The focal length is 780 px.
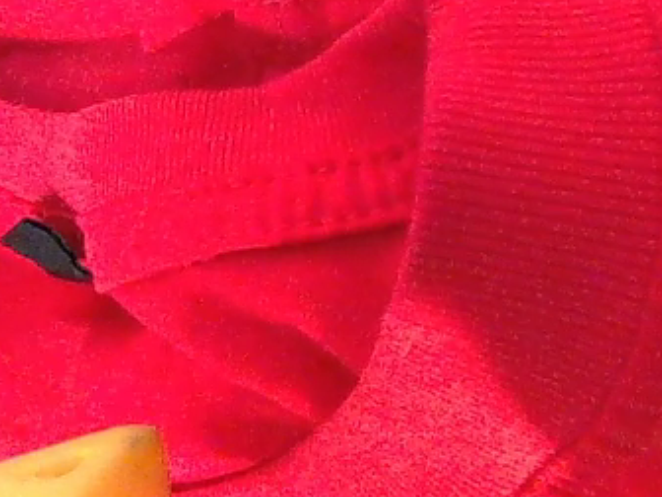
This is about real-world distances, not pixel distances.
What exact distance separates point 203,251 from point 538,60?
49mm

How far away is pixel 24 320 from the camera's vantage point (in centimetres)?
13.4

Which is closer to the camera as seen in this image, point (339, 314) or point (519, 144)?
point (519, 144)

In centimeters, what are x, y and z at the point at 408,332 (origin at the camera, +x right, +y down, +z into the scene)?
(0.8, 0.8, 7.7)

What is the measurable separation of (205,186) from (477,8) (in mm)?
42

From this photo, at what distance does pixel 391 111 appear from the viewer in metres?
0.089

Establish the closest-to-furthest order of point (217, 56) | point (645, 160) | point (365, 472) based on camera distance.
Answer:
point (645, 160) → point (365, 472) → point (217, 56)

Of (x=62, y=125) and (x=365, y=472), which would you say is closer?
(x=365, y=472)

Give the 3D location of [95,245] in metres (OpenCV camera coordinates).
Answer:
(-0.032, -0.001, 0.111)

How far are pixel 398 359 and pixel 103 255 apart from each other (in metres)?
0.050

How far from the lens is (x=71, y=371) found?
125 mm

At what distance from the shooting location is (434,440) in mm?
78

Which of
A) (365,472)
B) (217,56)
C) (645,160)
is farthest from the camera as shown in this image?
(217,56)

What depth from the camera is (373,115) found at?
3.55 inches

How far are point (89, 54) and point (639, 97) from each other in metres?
0.096

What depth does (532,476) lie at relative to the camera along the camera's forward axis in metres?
0.072

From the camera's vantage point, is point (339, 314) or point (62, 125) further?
point (62, 125)

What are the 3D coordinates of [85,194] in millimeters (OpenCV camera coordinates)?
(-34, -8, 112)

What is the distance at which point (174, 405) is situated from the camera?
11.0 centimetres

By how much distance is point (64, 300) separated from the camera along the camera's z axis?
0.130 meters

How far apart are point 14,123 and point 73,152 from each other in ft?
0.074

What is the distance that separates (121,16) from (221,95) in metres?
0.035

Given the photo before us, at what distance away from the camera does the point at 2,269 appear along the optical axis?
0.457ft
